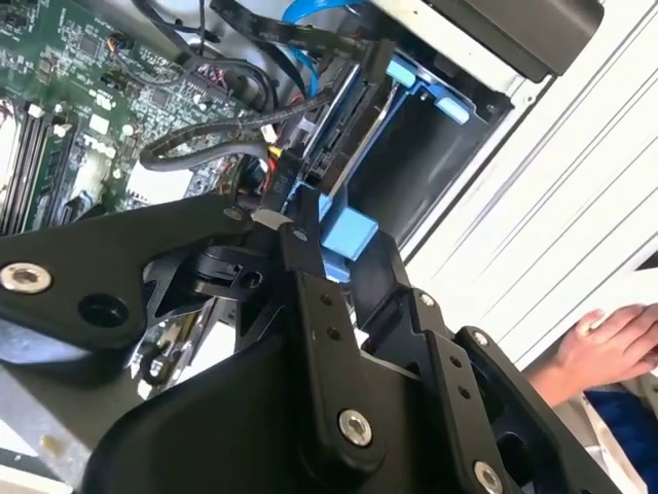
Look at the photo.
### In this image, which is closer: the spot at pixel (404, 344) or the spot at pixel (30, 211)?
The spot at pixel (404, 344).

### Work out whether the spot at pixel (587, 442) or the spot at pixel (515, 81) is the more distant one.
The spot at pixel (587, 442).

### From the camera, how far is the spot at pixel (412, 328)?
111 millimeters.

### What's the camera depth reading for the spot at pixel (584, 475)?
83 millimeters.

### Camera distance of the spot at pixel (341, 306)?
93 millimeters.

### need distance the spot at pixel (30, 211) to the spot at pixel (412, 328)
367 millimeters.

